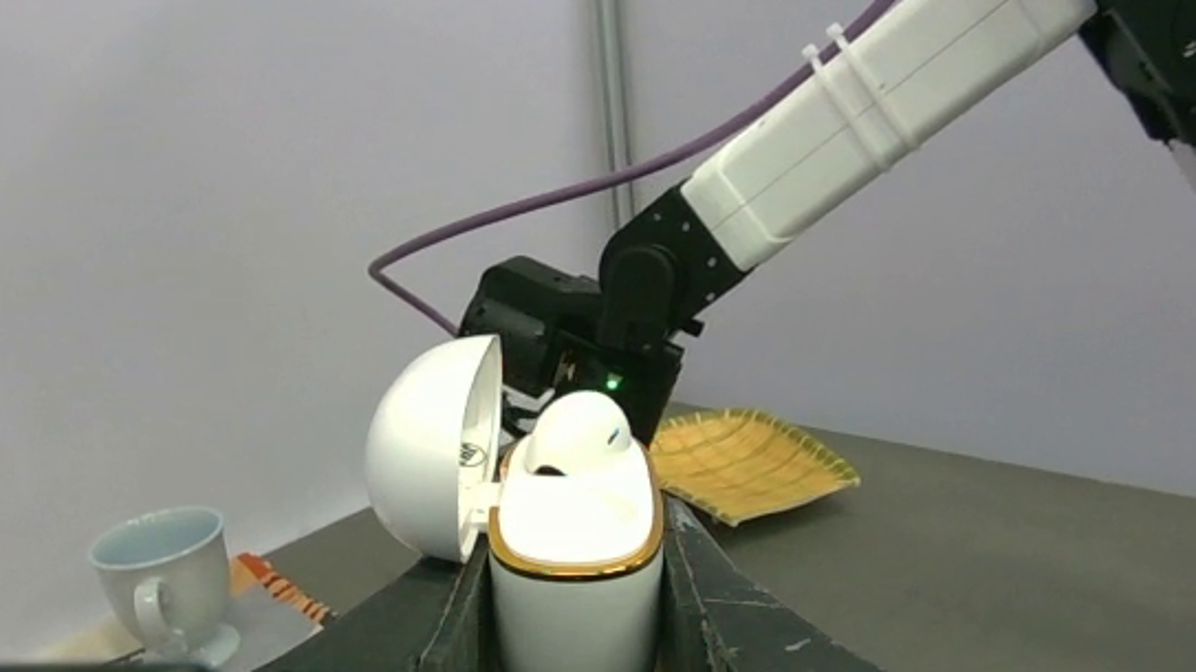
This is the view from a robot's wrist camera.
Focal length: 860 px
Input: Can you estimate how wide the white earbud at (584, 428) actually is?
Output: 16 mm
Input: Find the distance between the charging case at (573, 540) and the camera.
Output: 108 mm
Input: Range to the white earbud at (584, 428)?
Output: 127 mm
